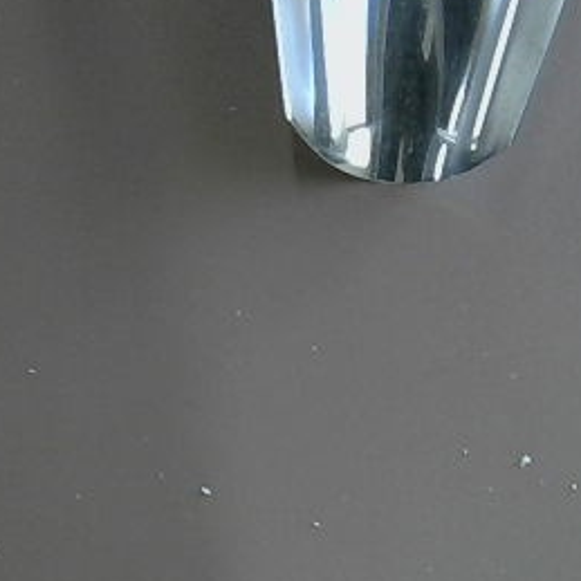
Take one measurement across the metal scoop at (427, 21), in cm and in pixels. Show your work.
Physical size: about 8.1 cm
Endpoints: (274, 21), (557, 21)
Size in the image = 557 - 274 = 283 px
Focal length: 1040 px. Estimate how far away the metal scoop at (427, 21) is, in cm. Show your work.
Distance from the camera = focal length * physical size / size in the image = 1040 * 8.1 / 283 = 29.8 cm
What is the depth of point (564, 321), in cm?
32.7
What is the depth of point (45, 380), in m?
0.34
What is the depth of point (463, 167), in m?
0.31
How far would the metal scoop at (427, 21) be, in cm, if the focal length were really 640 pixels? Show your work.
Distance from the camera = focal length * physical size / size in the image = 640 * 8.1 / 283 = 18.3 cm
